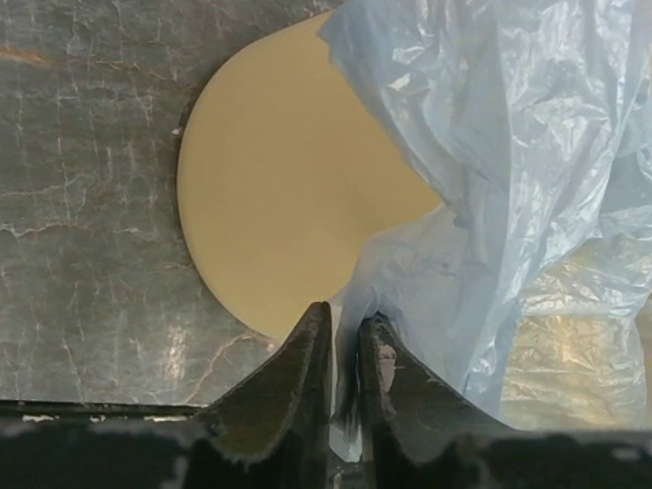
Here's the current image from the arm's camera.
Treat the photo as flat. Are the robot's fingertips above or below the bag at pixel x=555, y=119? below
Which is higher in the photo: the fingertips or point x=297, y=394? the fingertips
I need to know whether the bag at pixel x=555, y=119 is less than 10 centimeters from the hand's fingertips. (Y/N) Y
